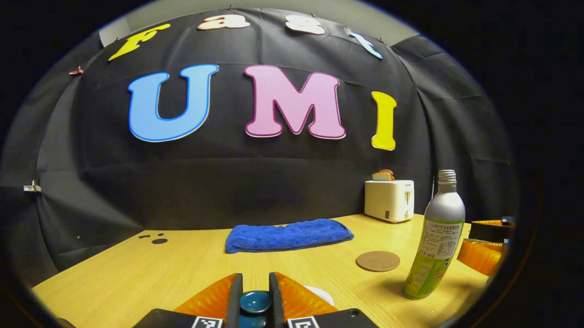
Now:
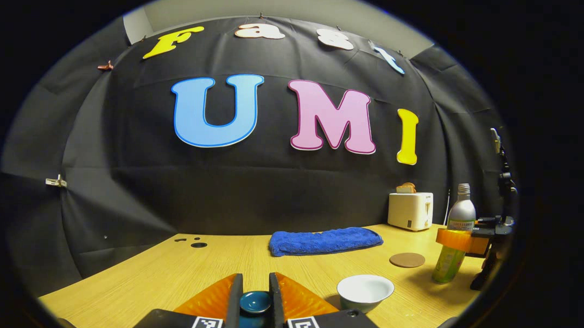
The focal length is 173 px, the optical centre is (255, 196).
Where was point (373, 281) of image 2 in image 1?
hidden
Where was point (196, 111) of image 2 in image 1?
[150, 106]
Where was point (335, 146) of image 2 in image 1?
[296, 131]
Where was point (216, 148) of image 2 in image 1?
[168, 142]
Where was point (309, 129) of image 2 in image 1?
[266, 115]
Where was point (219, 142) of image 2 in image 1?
[170, 136]
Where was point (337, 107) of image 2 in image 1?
[299, 90]
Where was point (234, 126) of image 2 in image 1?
[186, 117]
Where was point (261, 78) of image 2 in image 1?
[215, 67]
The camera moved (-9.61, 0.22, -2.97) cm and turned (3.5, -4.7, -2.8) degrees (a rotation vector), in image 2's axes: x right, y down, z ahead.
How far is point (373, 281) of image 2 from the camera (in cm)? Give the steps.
Same point in image 1: hidden, so can't triangulate
Depth ≈ 17.9 cm
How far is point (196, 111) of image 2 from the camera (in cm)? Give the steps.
Same point in image 1: (150, 106)
Lens distortion: too large to triangulate
Depth ≈ 51.1 cm
